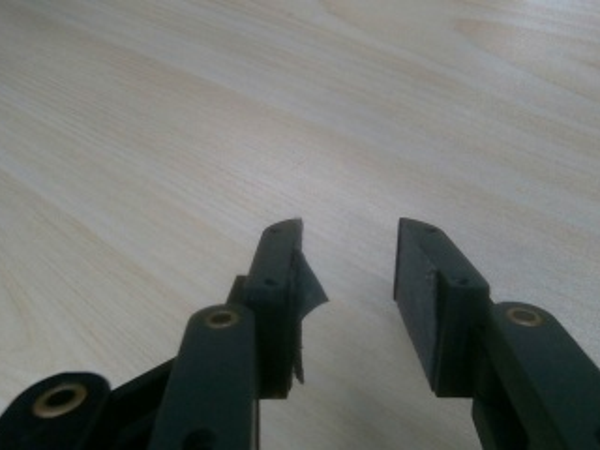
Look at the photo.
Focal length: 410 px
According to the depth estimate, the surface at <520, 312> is 68 millimetres from the camera.
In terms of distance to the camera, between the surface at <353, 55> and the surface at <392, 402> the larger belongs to the surface at <353, 55>.
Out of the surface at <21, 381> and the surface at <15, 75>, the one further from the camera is the surface at <15, 75>.
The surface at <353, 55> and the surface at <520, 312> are 134 millimetres apart.
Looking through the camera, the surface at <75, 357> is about 149 millimetres away.
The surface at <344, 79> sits 166 millimetres from the camera.
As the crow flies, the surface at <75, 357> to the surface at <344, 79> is 147 millimetres.
